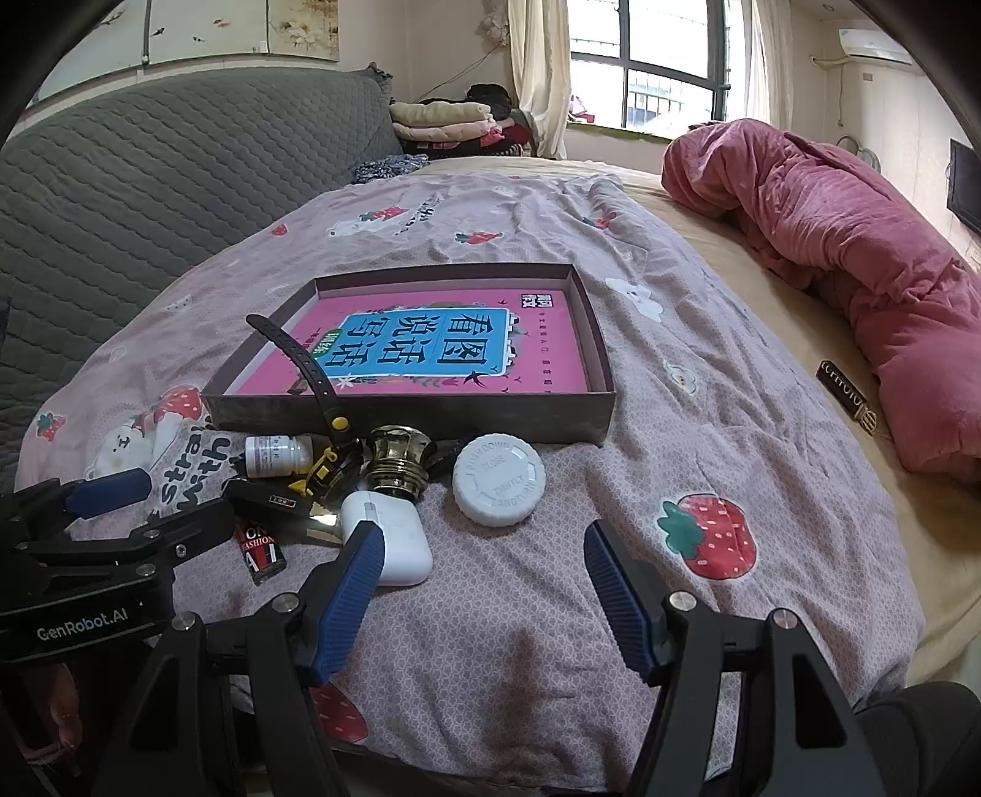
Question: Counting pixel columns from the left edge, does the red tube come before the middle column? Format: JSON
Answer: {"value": "yes"}

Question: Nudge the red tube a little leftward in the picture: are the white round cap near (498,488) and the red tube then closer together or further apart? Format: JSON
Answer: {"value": "further apart"}

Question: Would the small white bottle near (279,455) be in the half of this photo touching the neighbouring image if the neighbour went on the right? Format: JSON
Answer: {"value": "no"}

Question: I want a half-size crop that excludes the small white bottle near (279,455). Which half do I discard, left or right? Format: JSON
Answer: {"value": "left"}

